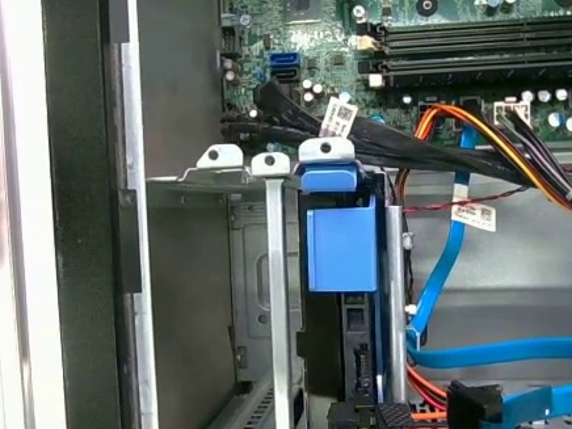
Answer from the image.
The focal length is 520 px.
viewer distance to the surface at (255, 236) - 32.4cm
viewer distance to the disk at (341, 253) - 16.2cm
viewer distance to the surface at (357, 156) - 23.9cm
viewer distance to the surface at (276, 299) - 16.9cm
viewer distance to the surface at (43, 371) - 36.3cm
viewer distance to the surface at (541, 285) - 29.6cm
